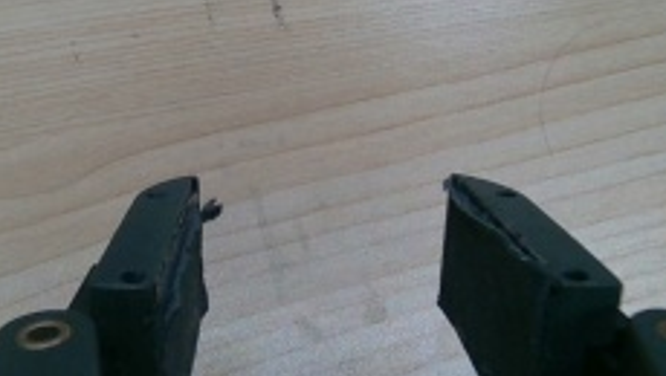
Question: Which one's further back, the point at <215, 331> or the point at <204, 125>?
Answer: The point at <204, 125>

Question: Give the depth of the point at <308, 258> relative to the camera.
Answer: 15.7 cm

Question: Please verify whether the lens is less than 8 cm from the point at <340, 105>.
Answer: No

